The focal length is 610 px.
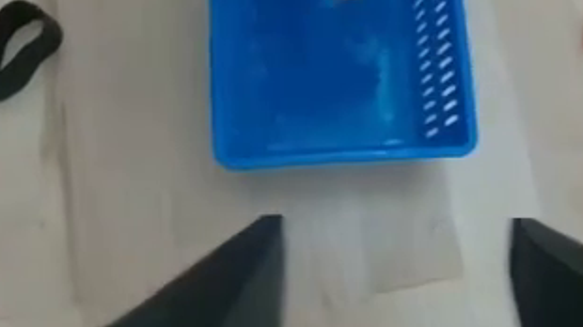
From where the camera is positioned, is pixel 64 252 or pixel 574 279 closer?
pixel 574 279

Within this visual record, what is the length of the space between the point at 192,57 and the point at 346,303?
150mm

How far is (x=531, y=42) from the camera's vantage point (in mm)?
326

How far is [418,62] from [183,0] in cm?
13.0

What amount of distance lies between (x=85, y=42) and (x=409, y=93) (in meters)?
0.172

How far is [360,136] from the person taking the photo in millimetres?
314

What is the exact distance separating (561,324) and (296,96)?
0.244 meters

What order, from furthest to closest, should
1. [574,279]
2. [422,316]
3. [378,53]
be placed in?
[378,53], [422,316], [574,279]

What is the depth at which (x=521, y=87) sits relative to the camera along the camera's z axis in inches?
12.65

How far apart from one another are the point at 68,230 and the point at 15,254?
0.087 ft

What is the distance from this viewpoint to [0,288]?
305mm

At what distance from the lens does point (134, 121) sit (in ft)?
1.047

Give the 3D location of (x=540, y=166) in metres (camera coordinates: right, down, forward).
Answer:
(0.132, 0.002, 0.313)

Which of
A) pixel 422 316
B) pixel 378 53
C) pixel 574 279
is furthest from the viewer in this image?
pixel 378 53

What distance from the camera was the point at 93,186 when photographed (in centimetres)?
31.3

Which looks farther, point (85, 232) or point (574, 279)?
point (85, 232)

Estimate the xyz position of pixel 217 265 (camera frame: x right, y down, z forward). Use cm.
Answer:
(-1.0, 1.4, 8.5)

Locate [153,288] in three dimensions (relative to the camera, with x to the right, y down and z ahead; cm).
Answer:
(-6.6, 6.0, 30.4)

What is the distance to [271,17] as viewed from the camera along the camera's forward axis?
0.326 metres

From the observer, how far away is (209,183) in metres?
0.314

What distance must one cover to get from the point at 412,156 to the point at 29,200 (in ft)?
0.623

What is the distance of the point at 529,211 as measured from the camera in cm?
30.9

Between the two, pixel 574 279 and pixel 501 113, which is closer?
pixel 574 279
